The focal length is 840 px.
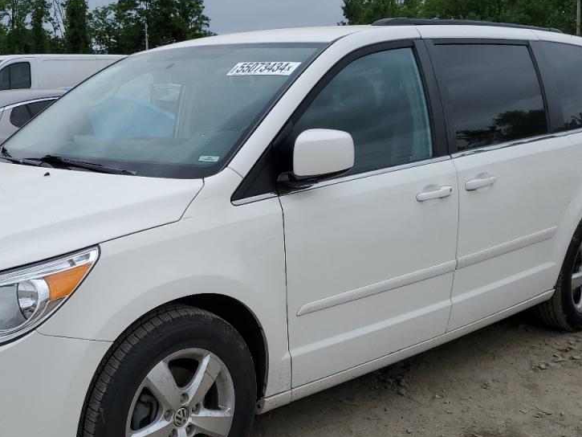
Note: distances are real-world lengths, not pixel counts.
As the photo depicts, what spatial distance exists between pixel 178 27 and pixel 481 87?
38941 mm

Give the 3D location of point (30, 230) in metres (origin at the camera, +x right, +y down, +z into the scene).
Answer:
(-0.87, 0.04, 2.76)

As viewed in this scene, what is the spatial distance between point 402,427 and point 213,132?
1.66 metres

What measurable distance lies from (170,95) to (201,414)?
59.5 inches

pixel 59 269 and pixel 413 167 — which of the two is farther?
pixel 413 167

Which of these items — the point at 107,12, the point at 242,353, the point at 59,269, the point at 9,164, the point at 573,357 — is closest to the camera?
the point at 59,269

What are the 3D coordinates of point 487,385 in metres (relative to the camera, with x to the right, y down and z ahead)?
(1.03, 0.88, 4.49)

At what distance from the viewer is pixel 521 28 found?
196 inches

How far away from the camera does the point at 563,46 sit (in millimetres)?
5149

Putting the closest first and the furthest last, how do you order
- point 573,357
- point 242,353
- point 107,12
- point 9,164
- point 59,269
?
point 59,269
point 242,353
point 9,164
point 573,357
point 107,12

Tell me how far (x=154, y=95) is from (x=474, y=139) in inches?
62.2

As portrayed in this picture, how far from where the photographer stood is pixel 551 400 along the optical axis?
14.2 feet

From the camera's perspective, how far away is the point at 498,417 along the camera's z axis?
13.5 feet

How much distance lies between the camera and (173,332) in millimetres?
2875

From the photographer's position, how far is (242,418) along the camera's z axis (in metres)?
3.20

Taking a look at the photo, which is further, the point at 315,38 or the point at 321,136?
the point at 315,38

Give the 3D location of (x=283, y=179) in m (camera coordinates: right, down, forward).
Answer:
(-0.03, -0.15, 3.29)

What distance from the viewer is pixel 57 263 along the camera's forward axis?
2659 mm

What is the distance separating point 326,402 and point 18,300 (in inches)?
80.2

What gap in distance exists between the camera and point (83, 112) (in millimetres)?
4041

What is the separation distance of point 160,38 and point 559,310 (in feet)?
128

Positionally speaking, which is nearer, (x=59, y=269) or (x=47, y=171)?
(x=59, y=269)

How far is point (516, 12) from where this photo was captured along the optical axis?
5395 centimetres
